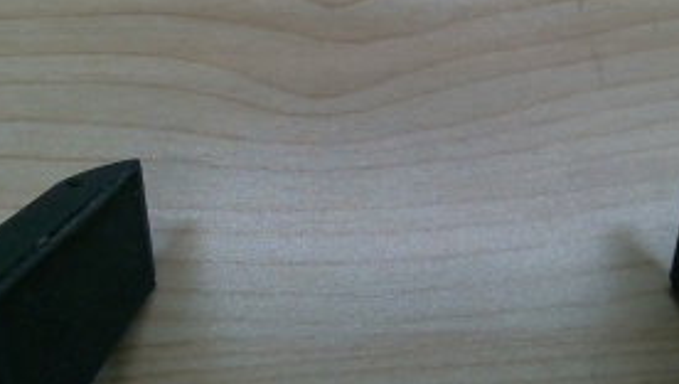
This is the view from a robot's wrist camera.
What depth does the camera see pixel column 451, row 350 at? 0.093 meters.
How far apart, point to point, are pixel column 89, row 8 and pixel column 357, row 50? 0.064 meters.
Which one is more in the foreground, pixel column 444, row 345 or pixel column 89, row 8? Pixel column 444, row 345.
Along the viewing direction, how far away is pixel column 357, row 50? 0.117 meters.
What's the range from the camera to pixel column 271, row 114? 0.112 meters.
